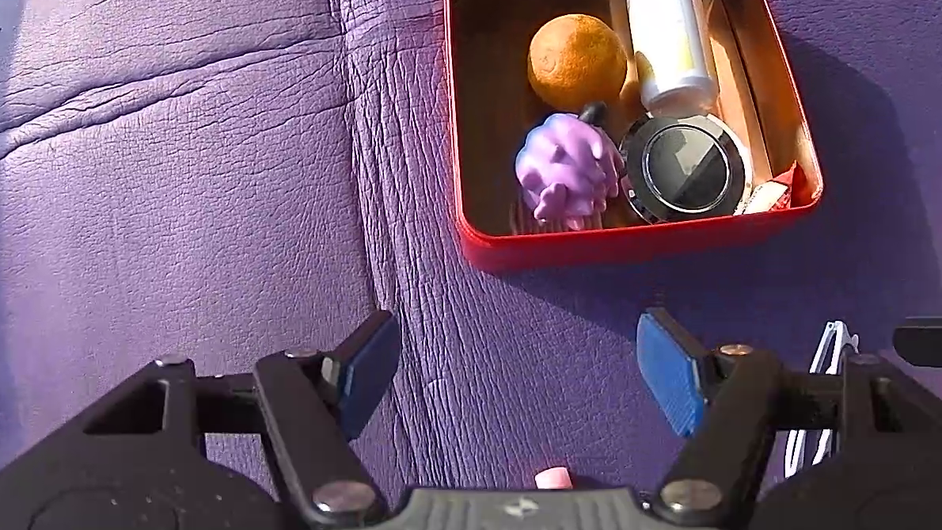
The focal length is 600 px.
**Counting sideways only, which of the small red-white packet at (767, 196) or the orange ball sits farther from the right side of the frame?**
The orange ball

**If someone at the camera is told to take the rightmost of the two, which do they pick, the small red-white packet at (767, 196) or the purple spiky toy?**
The small red-white packet

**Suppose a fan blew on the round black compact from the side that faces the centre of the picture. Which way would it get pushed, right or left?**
Right

